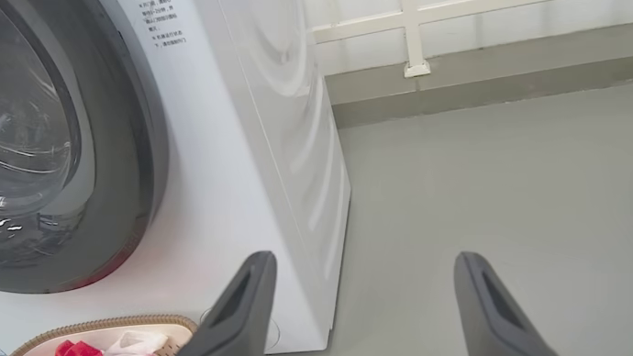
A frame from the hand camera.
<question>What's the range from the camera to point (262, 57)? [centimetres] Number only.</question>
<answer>54.5</answer>
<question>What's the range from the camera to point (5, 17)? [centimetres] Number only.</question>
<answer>43.4</answer>
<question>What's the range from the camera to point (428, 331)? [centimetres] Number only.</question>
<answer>63.9</answer>
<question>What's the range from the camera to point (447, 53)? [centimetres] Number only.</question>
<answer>141.1</answer>
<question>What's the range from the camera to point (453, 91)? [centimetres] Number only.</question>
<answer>123.1</answer>
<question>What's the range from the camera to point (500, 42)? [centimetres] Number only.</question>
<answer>137.5</answer>
